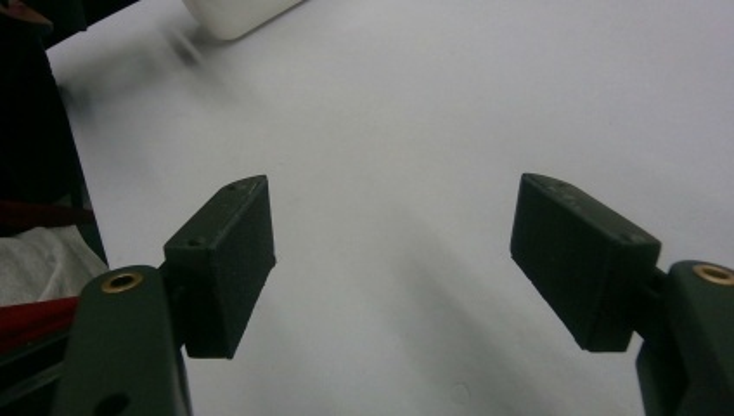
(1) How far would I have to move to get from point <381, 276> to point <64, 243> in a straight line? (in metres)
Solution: 0.238 m.
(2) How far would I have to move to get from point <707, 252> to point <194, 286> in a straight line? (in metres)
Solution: 0.176 m.
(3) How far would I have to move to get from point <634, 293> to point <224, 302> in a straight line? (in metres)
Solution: 0.080 m.
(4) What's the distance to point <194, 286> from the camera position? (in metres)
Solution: 0.072 m.
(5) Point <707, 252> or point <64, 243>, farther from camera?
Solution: Point <64, 243>.
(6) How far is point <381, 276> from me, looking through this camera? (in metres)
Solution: 0.167 m.
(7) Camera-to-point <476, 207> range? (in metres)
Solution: 0.177 m.
